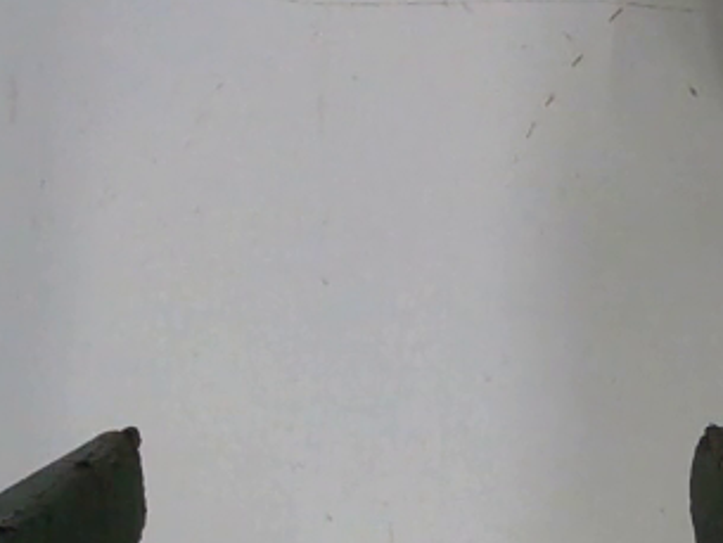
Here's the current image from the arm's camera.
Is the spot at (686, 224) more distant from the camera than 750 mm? no
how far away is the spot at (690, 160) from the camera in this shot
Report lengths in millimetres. about 321 mm
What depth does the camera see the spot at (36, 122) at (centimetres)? about 31.2 cm
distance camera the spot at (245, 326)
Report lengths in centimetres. about 31.2 cm
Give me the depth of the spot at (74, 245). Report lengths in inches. about 12.2 in
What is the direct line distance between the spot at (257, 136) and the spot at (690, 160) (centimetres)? about 13.7 cm
